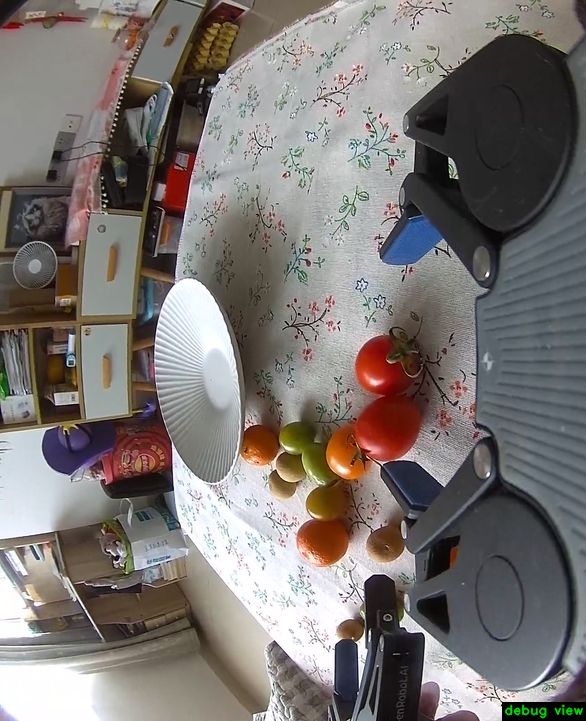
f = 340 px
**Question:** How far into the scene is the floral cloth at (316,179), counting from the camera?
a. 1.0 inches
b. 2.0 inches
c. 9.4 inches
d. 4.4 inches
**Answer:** c

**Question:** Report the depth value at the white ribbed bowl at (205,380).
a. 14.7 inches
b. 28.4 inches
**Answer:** a

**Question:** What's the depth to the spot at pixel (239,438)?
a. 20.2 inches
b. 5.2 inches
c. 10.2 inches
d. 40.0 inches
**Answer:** c

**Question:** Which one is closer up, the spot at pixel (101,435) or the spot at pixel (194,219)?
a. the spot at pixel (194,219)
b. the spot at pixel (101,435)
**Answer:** a

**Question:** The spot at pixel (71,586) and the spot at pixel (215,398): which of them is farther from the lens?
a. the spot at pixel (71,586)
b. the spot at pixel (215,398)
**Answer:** a

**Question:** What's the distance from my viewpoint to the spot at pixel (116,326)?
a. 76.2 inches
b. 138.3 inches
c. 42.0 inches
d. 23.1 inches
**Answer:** c

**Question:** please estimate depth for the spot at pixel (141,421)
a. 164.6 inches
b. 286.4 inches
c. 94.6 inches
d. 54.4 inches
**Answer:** d

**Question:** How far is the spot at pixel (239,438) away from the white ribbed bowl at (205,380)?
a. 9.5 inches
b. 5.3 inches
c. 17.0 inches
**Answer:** b

